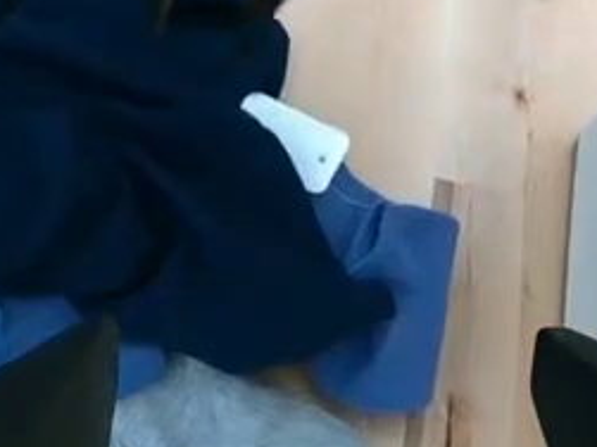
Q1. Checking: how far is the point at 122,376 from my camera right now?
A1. approx. 28.5 centimetres

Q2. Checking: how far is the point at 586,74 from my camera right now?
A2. approx. 41.1 centimetres

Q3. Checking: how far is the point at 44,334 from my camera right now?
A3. approx. 28.0 centimetres

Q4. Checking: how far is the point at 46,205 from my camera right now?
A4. approx. 28.3 centimetres

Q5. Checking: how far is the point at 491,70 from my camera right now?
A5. approx. 40.1 centimetres

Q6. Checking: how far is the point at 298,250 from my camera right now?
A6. approx. 31.1 centimetres

